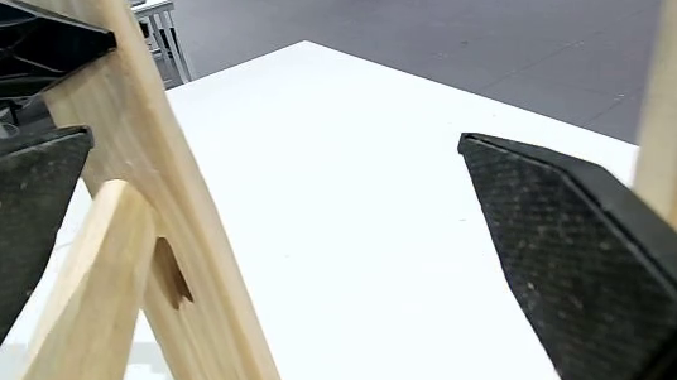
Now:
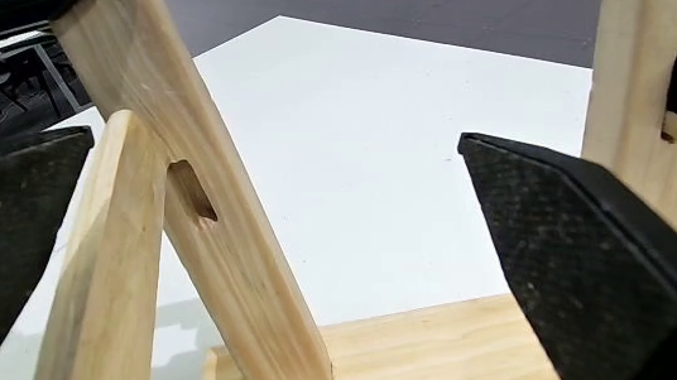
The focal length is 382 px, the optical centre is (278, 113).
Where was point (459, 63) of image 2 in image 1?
[481, 116]
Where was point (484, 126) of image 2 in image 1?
hidden
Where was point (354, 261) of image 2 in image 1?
[347, 324]
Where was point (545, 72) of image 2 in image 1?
[572, 139]
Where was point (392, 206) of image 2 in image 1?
[394, 266]
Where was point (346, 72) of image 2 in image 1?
[363, 109]
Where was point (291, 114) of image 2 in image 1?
[301, 146]
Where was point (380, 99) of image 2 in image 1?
[395, 143]
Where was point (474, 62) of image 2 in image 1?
[498, 117]
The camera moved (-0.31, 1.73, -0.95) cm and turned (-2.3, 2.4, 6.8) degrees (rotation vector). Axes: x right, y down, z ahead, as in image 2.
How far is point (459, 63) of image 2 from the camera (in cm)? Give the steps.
Same point in image 1: (481, 116)
Lens distortion: small
Corrected for the turn = (481, 116) rotated by (2.3, -2.4, -6.8) degrees = (459, 78)
Disparity in y = 78 - 63 = 15 px
Pixels from centre = 78 - 113 = -35 px
Depth = (focal length * move down - pixels from centre * move ahead) / disparity = (382 * 1.73 - (-35) * (-0.95)) / 15 = (660.86 - 33.25) / 15 = 627.61 / 15 = 41.8 cm
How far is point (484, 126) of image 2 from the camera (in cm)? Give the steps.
Same point in image 1: hidden, so can't triangulate
Estimated depth ≈ 32.6 cm
